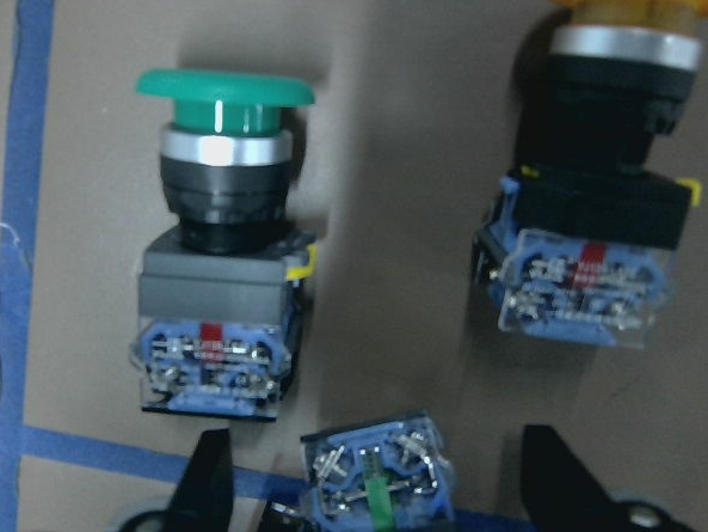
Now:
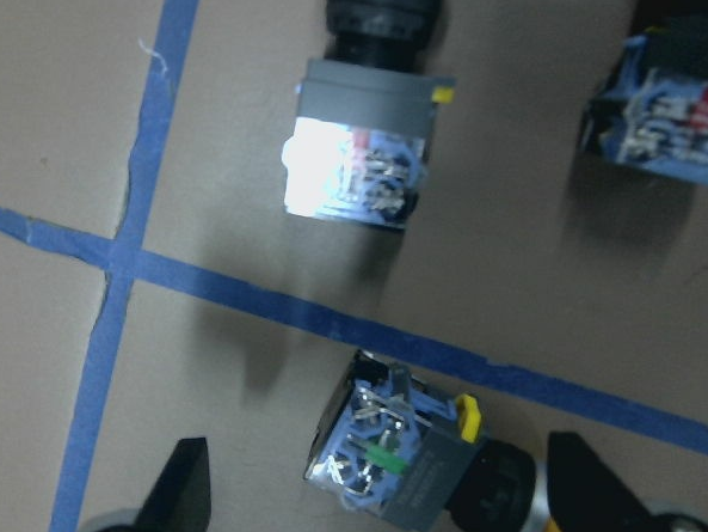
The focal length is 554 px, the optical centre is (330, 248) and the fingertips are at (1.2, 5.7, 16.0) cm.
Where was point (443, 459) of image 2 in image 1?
out of view
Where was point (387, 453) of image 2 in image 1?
out of view
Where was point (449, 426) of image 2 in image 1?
out of view
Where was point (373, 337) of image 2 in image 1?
[280, 490]
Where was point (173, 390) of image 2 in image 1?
out of view
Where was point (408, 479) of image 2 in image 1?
out of view
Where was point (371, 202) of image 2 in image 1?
[236, 392]
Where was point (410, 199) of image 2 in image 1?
[279, 381]
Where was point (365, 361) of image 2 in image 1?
[274, 520]
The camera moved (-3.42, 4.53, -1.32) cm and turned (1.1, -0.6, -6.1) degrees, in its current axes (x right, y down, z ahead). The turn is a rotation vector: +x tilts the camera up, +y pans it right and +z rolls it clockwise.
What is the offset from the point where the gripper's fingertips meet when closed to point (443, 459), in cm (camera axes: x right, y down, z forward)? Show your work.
Same point in image 1: out of view, so can't triangulate
Depth by eye ≈ 15.2 cm
Right of the camera = (x - centre x) × depth / focal length = (443 - 330) × 15.2 / 554 = 3.1 cm
Down from the camera = (y - centre y) × depth / focal length = (459 - 248) × 15.2 / 554 = 5.8 cm
Offset = (right, down, depth) - fingertips = (3.1, 5.8, 15.2) - (1.2, 5.7, 16.0) = (1.9, 0.1, -0.8) cm
Between the fingers? yes
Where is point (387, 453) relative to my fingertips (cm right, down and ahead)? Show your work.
Same point in image 1: out of view, so can't triangulate
Depth by eye ≈ 15.2 cm
Right of the camera = (x - centre x) × depth / focal length = (387 - 330) × 15.2 / 554 = 1.6 cm
Down from the camera = (y - centre y) × depth / focal length = (453 - 248) × 15.2 / 554 = 5.6 cm
Offset = (right, down, depth) - fingertips = (1.6, 5.6, 15.2) - (1.2, 5.7, 16.0) = (0.4, -0.1, -0.8) cm
Between the fingers? yes
